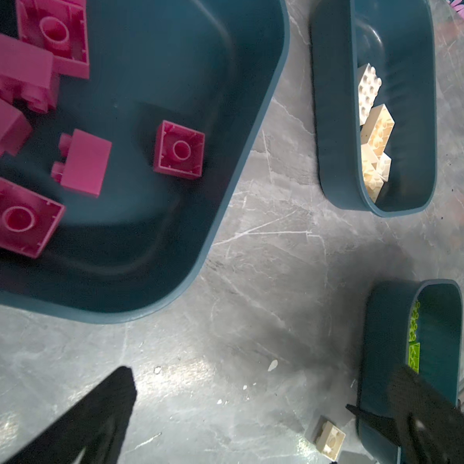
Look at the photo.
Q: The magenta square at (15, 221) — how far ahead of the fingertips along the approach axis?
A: Something like 7.5 cm.
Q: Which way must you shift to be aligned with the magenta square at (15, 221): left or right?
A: Left, as far as I can tell.
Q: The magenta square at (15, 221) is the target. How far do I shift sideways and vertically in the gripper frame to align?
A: The gripper should go 14.0 cm to the left and 2.6 cm up.
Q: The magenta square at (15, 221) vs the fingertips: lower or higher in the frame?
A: The magenta square at (15, 221) is higher in the frame.
